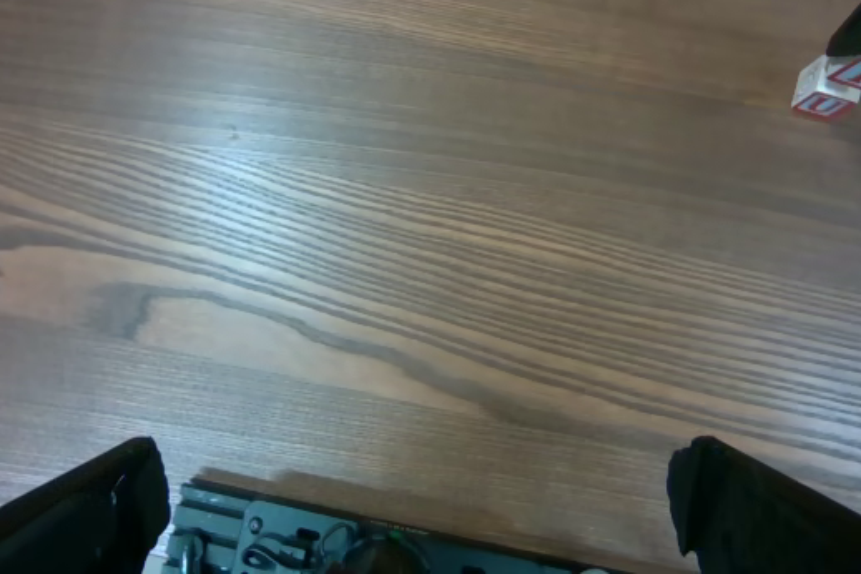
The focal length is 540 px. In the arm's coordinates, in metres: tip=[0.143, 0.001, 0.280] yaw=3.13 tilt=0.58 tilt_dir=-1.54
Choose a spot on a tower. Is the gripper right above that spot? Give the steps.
Tower: pixel (845, 85)
Spot straight below the gripper: (436, 373)
Error right in the image ≈ 0.284 m
Error up in the image ≈ 0.205 m
Image right, in the arm's axes = (cos(yaw), sin(yaw)) = (cos(3.13), sin(3.13)) = (-1.000, 0.012)
Image up, in the arm's axes = (-sin(yaw), cos(yaw)) = (-0.012, -1.000)
Move = error right × image right + error up × image up = 0.284 × (-1.000, 0.012) + 0.205 × (-0.012, -1.000) = (-0.286, -0.202) m
Target = tip + move = (0.143, 0.001) + (-0.286, -0.202) = (-0.143, -0.201) m
Length of the move = √((-0.286)² + (-0.202)²) = 0.350 m
Lined up (within 0.02 m)? 0.350 ≥ 0.02, so no
